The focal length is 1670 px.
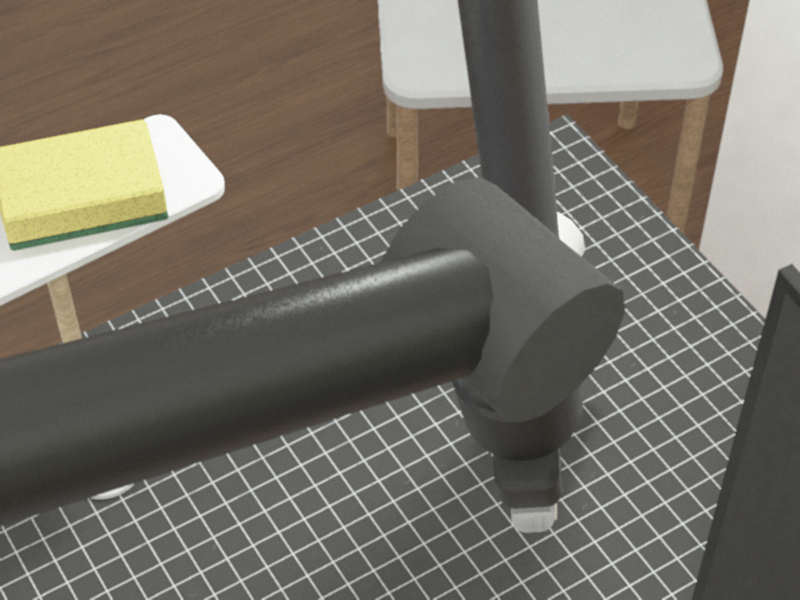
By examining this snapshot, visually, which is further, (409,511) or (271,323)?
(409,511)

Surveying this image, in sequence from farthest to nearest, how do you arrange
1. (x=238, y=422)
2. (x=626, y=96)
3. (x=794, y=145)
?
(x=626, y=96), (x=794, y=145), (x=238, y=422)

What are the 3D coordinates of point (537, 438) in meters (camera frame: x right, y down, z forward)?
(0.066, 0.067, 0.804)

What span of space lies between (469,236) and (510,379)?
0.06 m

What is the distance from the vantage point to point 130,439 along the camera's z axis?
58.1cm

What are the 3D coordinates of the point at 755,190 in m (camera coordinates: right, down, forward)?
(0.350, -0.108, 1.642)

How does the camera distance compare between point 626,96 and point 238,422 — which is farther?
point 626,96

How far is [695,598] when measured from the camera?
1022mm

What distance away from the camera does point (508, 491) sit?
832 mm

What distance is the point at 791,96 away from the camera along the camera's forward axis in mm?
1525

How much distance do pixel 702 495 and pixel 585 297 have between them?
564 millimetres

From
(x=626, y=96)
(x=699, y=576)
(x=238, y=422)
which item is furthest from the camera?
(x=626, y=96)

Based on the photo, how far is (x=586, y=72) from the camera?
214.3 cm

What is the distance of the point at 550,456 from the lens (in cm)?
83.3

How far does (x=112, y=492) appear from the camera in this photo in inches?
47.59

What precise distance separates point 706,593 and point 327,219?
1.66 m

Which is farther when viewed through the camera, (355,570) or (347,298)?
(355,570)

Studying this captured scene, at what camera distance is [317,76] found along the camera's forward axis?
2.81 metres

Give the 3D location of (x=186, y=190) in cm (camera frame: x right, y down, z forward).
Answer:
(-13.3, -6.8, 103.6)

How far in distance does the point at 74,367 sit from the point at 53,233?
1.435 feet

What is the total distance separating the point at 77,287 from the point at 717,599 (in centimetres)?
168.1

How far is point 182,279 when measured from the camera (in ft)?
8.29

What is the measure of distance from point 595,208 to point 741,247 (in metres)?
0.37
